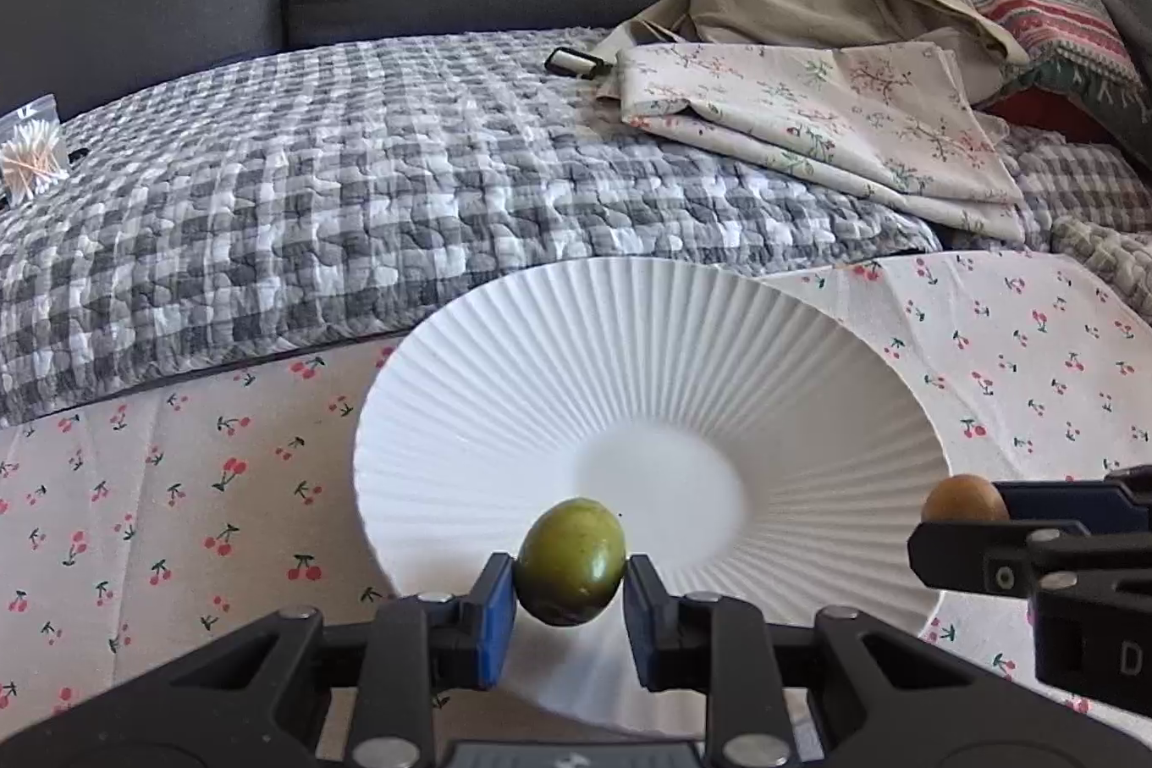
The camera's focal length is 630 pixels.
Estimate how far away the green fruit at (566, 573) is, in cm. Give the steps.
True size ≈ 3.2 cm
Edge pixels: (547, 623), (595, 501)
Apparent size = √((595 − 547)² + (623 − 501)²) = 131 px
Distance from the camera = focal length × true size ÷ apparent size = 630 × 3.2 ÷ 131 = 15.4 cm
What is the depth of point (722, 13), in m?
0.554
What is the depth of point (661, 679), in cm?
10.1
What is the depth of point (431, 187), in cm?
32.3
